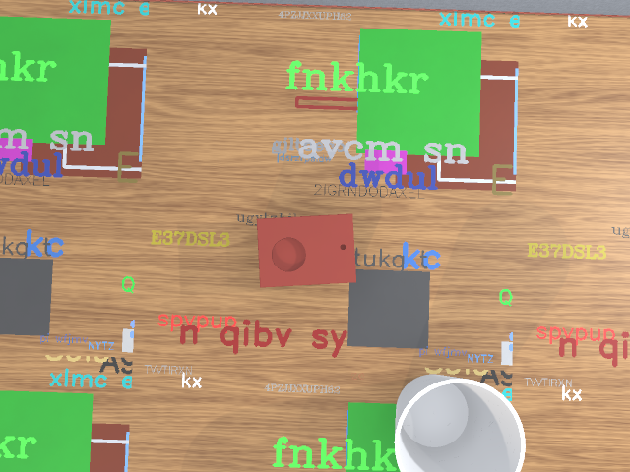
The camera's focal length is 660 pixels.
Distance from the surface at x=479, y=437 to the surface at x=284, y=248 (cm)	21
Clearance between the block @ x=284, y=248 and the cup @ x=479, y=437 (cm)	9
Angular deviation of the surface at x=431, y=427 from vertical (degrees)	90
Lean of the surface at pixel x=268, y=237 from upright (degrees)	90
